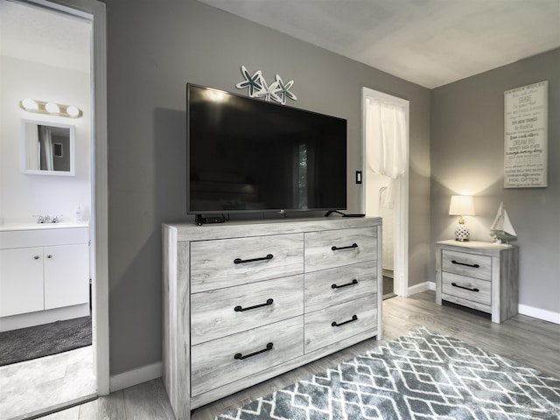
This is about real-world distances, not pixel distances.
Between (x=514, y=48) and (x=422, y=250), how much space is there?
2182mm

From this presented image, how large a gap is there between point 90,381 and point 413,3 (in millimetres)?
3242

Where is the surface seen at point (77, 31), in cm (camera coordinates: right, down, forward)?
(-160, -141, 222)

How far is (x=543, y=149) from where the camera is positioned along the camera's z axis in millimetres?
2623

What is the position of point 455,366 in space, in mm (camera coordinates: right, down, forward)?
(1148, 1022, 1840)

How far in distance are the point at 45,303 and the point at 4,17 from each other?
2.29m

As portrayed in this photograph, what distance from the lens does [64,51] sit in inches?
101

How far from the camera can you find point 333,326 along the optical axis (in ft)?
6.39

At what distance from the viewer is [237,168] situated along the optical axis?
5.79 feet

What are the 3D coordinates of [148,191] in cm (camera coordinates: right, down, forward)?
(-83, -12, 176)

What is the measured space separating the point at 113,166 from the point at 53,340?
1653 millimetres

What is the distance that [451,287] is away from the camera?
2.91 metres

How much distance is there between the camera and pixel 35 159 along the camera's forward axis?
9.16ft

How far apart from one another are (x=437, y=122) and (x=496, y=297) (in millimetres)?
2066

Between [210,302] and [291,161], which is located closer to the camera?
[210,302]

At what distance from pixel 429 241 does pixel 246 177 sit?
9.07ft

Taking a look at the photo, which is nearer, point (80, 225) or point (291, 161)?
point (291, 161)

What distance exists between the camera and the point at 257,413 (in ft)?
4.72

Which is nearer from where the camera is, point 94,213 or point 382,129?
point 94,213

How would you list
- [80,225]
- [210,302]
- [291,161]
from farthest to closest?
[80,225], [291,161], [210,302]

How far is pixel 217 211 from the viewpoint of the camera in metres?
1.68

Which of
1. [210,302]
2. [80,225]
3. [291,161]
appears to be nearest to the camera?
[210,302]

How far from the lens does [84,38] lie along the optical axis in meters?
2.35
